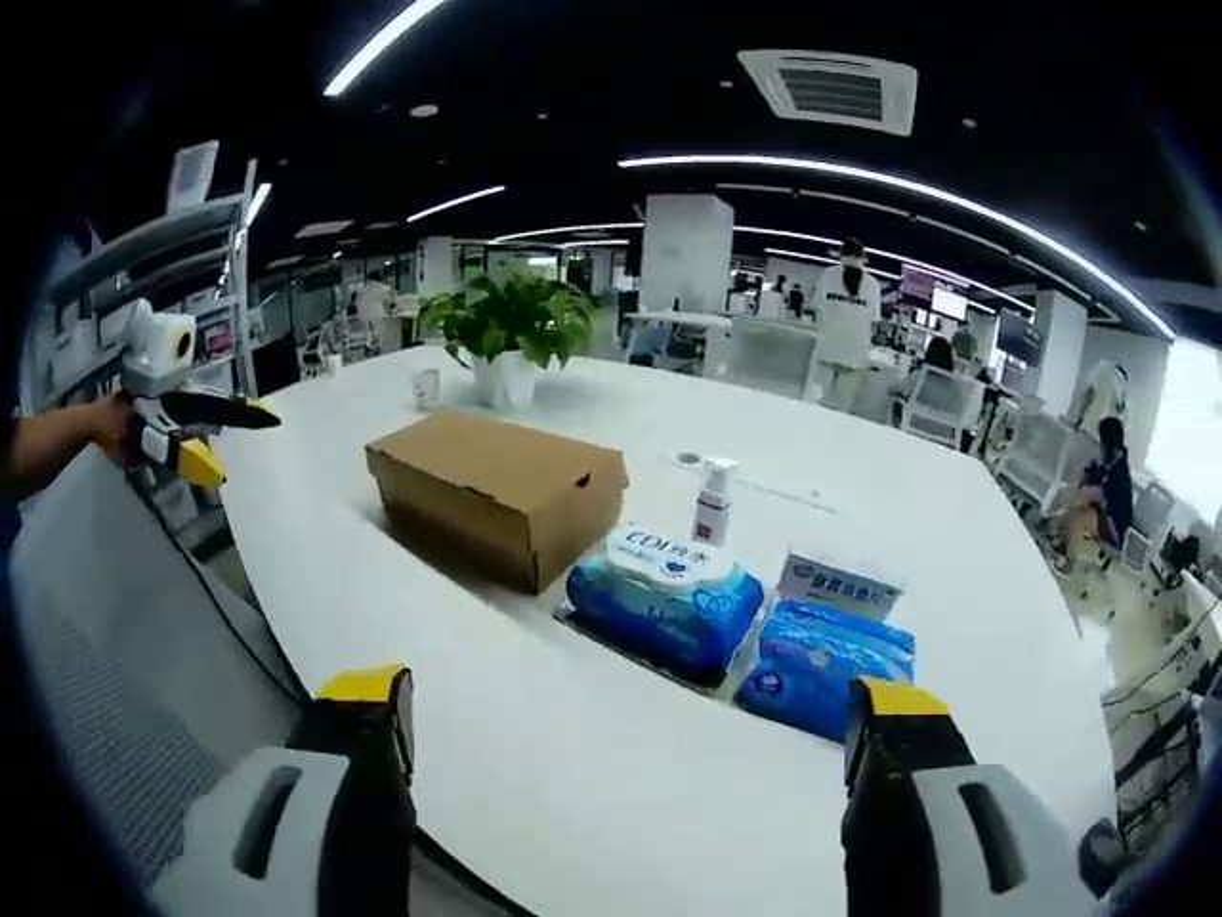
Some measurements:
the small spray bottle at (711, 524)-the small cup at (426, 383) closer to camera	small spray bottle
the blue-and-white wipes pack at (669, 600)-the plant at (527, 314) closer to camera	blue-and-white wipes pack
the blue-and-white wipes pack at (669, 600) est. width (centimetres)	13.9
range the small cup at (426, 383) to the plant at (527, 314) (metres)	0.292
